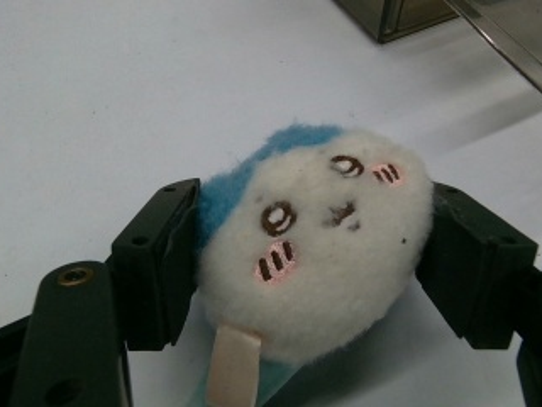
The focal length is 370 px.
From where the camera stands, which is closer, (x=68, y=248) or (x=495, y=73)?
(x=68, y=248)

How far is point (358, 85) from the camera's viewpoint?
6.01 inches

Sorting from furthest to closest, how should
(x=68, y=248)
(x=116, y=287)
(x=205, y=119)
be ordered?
(x=205, y=119), (x=68, y=248), (x=116, y=287)

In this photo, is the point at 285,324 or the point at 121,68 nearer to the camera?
the point at 285,324

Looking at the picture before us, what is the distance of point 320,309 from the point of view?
0.07 m

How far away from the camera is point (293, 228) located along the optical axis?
3.06 inches

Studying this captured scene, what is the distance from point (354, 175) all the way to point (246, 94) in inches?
3.45

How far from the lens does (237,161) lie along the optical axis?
137 mm

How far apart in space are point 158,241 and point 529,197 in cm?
12.0

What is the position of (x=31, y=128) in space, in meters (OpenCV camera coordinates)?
(-0.099, -0.031, 0.153)

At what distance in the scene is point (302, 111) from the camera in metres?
0.15

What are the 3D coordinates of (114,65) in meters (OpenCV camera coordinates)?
(-0.072, -0.063, 0.169)

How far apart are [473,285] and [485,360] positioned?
3.9cm

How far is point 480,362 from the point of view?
0.318 feet

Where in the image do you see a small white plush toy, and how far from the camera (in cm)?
[322, 246], 7.6 cm

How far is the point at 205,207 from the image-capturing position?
3.57 inches

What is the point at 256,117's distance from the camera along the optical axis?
14.7cm
